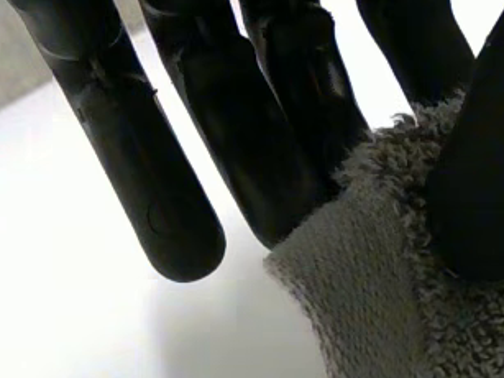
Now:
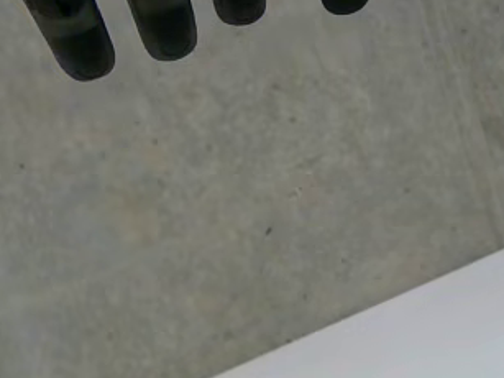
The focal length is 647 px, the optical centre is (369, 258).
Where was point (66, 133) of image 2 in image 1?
out of view
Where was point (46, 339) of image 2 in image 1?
out of view
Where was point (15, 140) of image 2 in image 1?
out of view
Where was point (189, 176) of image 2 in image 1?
out of view
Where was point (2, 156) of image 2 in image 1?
out of view
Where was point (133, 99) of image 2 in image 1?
out of view
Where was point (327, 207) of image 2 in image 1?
out of view
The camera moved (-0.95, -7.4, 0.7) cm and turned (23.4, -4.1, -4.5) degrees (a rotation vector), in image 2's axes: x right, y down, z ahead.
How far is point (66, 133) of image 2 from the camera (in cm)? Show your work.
In image 1: out of view, so can't triangulate
Estimated depth ~ 50.5 cm
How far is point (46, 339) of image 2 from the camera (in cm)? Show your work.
In image 1: out of view, so can't triangulate
Estimated depth ~ 52.5 cm
